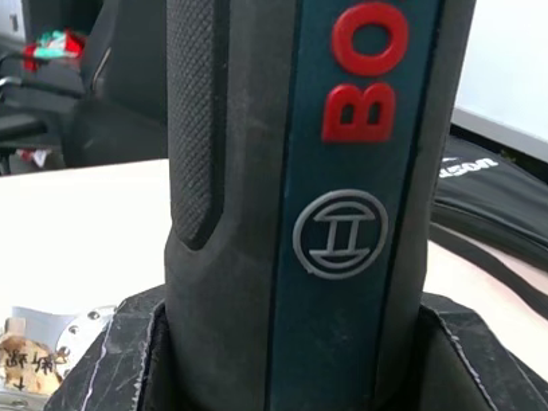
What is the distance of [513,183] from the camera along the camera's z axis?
0.646m

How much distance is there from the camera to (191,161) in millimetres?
64

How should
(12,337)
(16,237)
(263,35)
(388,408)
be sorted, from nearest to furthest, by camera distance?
(263,35), (388,408), (12,337), (16,237)

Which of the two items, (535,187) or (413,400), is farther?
(535,187)

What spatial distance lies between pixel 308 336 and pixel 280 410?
0.040 ft

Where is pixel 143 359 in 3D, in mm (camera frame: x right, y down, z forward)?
(-16, 19, 65)

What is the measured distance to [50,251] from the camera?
1.485 ft

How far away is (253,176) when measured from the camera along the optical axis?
0.061m

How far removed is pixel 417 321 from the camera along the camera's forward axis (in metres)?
0.081

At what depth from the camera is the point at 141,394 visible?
0.197 ft

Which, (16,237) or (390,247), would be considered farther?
(16,237)

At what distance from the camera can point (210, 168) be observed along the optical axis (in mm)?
63

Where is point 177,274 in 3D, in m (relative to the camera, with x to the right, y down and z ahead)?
(-0.013, 0.009, 0.071)

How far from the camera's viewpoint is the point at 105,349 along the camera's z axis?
6.7 centimetres

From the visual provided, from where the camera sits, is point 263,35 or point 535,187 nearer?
point 263,35

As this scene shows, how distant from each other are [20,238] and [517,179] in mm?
560

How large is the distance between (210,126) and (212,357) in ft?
0.100

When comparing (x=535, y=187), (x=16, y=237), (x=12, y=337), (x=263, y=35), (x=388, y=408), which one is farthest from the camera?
(x=535, y=187)

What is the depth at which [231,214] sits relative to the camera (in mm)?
63

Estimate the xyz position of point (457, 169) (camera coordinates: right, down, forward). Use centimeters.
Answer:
(22.5, -4.3, 66.8)

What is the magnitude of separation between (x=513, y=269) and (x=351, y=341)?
1.585 ft
